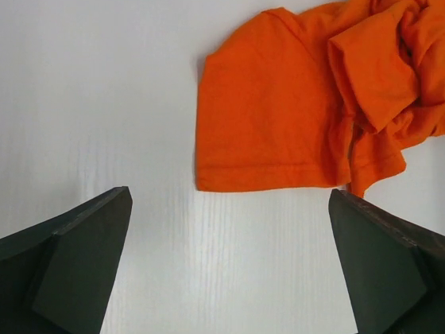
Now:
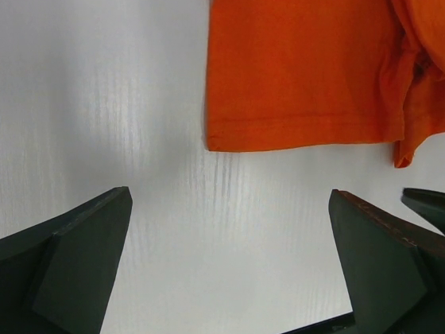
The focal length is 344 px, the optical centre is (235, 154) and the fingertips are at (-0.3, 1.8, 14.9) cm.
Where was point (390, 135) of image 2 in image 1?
[340, 179]
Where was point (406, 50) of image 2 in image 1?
[345, 115]
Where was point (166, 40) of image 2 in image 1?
[165, 109]
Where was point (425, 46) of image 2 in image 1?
[358, 110]
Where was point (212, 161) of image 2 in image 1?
[200, 199]
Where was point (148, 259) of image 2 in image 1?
[144, 281]
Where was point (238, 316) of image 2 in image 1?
out of view
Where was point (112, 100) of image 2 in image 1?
[121, 151]
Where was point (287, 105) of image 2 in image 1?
[259, 156]
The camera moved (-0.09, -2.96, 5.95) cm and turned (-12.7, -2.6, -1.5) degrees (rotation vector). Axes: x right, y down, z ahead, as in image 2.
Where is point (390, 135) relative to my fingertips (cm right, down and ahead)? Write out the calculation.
Same point in image 1: (340, 179)
Lens distortion: small
Without the rotation = (340, 179) rotated by (12.7, 2.6, 1.5) degrees = (359, 105)
Parallax in x = 359 - 390 = -31 px
Pixels from centre = 359 - 235 = 124 px
Depth = (focal length * move right - pixels from centre * move ahead) / parallax = (344 * (-0.09) - 124 * 5.95) / (-31) = (-30.96 - 737.8) / (-31) = -768.76 / (-31) = 24.8 cm
Right of the camera = (x - centre x) * depth / focal length = (390 - 235) * 24.8 / 344 = 11.2 cm
Down from the camera = (y - centre y) * depth / focal length = (135 - 154) * 24.8 / 344 = -1.4 cm
From the fingertips = (right, down, depth) - fingertips = (11.2, -1.4, 24.8) - (-0.3, 1.8, 14.9) = (11.5, -3.2, 9.9) cm
Is that point where the fingertips would close? no
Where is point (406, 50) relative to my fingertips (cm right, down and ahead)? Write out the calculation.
Same point in image 1: (345, 115)
Lens distortion: small
Without the rotation = (345, 115) rotated by (12.7, 2.6, 1.5) degrees = (371, 36)
Parallax in x = 371 - 406 = -35 px
Pixels from centre = 371 - 235 = 136 px
Depth = (focal length * move right - pixels from centre * move ahead) / parallax = (344 * (-0.09) - 136 * 5.95) / (-35) = (-30.96 - 809.2) / (-35) = -840.16 / (-35) = 24.0 cm
Right of the camera: about 12.1 cm
Down from the camera: about -7.3 cm
From the fingertips = (right, down, depth) - fingertips = (12.1, -7.3, 24.0) - (-0.3, 1.8, 14.9) = (12.4, -9.1, 9.1) cm
Is that point where the fingertips would close? no
